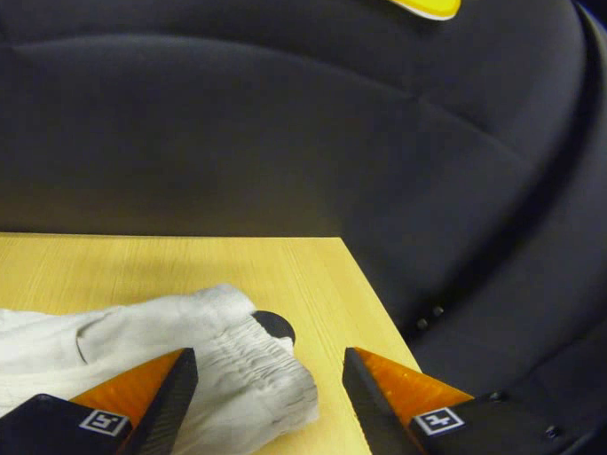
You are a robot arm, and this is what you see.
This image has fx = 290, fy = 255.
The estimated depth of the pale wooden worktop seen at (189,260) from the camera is 0.266 m.
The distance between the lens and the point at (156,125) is 0.199 m.
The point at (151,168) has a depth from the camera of 0.228 m.
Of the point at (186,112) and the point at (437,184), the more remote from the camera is the point at (437,184).
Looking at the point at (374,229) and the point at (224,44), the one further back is the point at (374,229).
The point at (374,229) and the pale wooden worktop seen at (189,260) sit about 0.235 m from each other.
